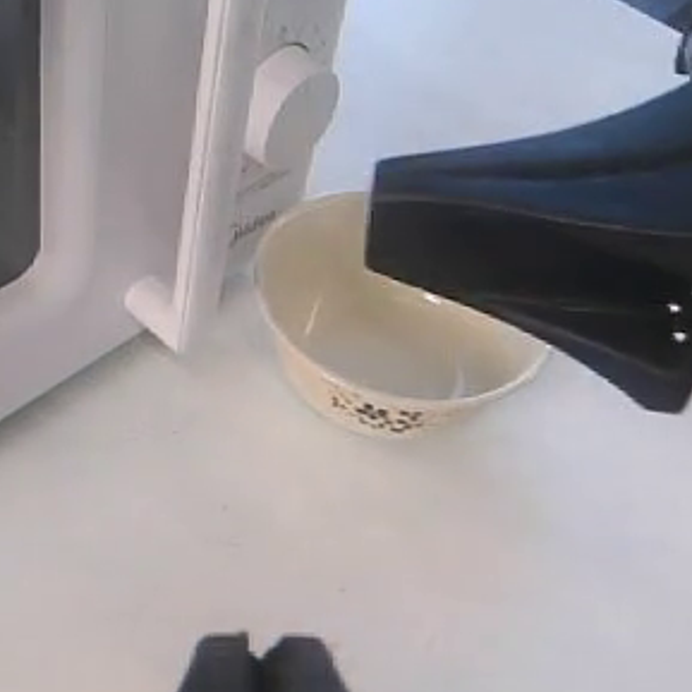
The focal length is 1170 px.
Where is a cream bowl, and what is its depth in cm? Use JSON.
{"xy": [405, 343], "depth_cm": 53.1}
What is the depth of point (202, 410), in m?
0.497
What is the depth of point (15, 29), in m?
0.310
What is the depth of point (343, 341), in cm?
52.7
